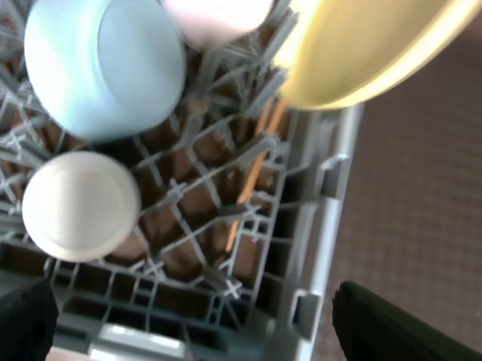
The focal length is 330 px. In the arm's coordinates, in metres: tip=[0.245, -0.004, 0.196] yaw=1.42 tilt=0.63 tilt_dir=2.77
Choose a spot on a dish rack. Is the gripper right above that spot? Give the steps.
Dish rack: at (319, 201)
Spot straight below the gripper: (159, 252)
Gap right in the image ≈ 0.111 m
Gap up in the image ≈ 0.041 m
Image right, in the arm's axes = (cos(yaw), sin(yaw)) = (cos(1.42), sin(1.42)) = (0.150, 0.989)
Image up, in the arm's axes = (-sin(yaw), cos(yaw)) = (-0.989, 0.150)
Move = gap right · image right + gap up · image up = 0.111 · (0.150, 0.989) + 0.041 · (-0.989, 0.150) = (-0.024, 0.116) m
Goal = tip + move = (0.245, -0.004) + (-0.024, 0.116) = (0.221, 0.112) m
Distance to move = √((-0.024)² + 0.116²) = 0.118 m
Lined up (within 0.02 m)? 0.118 ≥ 0.02, so no
